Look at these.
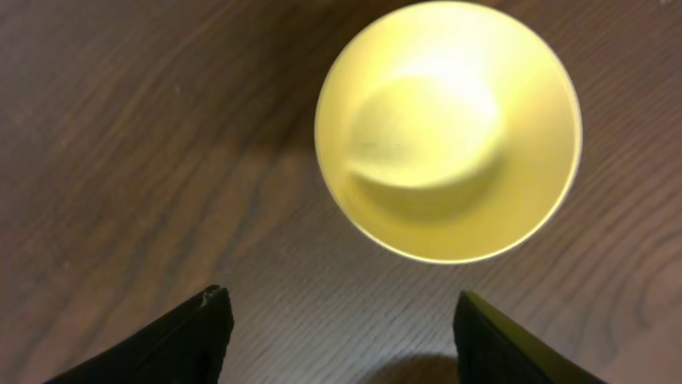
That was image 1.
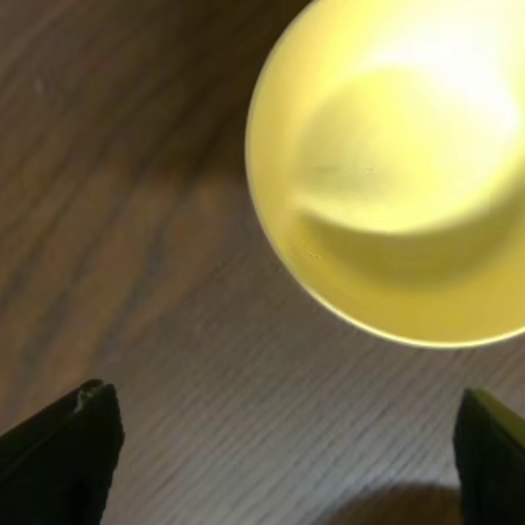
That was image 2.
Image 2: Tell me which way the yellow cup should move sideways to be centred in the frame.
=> Left.
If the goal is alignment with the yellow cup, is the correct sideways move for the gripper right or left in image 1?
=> Right.
